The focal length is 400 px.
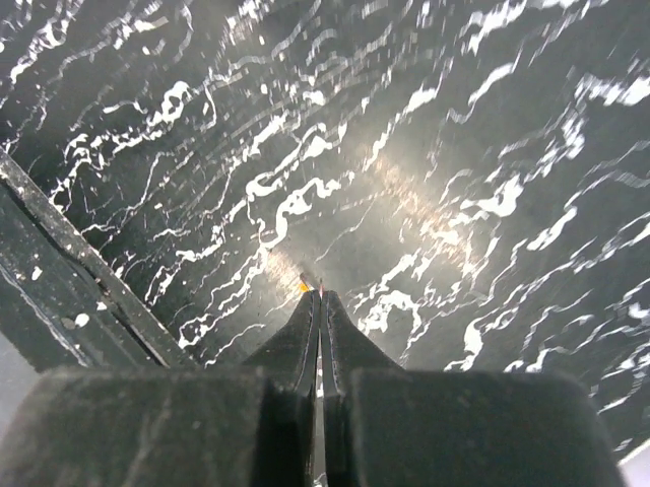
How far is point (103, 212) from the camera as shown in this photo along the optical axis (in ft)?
1.427

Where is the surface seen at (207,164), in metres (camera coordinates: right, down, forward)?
(-0.123, -0.087, 0.416)

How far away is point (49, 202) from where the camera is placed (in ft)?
1.466

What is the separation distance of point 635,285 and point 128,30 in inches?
22.35

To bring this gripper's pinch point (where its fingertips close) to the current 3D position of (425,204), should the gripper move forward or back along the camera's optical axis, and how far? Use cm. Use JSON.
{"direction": "forward", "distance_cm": 24.0}

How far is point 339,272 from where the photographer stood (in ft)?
1.324

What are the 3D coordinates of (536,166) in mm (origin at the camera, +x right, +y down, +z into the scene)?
(199, -76, 373)

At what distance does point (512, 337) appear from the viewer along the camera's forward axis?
385 millimetres

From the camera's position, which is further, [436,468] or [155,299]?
[155,299]

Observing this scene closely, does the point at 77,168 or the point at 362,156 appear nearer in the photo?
the point at 362,156

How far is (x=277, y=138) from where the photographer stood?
1.326 feet

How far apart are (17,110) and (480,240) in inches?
20.47

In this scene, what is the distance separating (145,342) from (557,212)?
1.462ft

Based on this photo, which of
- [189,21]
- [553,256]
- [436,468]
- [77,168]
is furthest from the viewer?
[77,168]

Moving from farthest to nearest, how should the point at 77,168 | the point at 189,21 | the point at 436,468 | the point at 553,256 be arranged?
1. the point at 77,168
2. the point at 189,21
3. the point at 553,256
4. the point at 436,468

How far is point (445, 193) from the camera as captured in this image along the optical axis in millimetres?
385

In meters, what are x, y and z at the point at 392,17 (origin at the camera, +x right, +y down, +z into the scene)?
(0.065, -0.223, 0.383)

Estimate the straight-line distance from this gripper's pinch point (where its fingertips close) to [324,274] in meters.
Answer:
0.257

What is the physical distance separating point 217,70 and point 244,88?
0.114 ft

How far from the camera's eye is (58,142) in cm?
43.7

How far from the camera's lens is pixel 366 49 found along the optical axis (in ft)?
1.272

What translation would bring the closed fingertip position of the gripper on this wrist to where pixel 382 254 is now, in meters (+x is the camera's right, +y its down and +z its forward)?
(0.058, -0.013, 0.248)

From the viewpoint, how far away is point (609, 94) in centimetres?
36.1

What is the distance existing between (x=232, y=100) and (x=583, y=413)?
42.7 centimetres

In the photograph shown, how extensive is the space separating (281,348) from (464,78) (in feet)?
1.212

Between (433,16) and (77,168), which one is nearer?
(433,16)

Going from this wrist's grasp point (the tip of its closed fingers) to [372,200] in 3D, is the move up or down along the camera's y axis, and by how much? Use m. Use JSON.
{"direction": "up", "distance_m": 0.066}
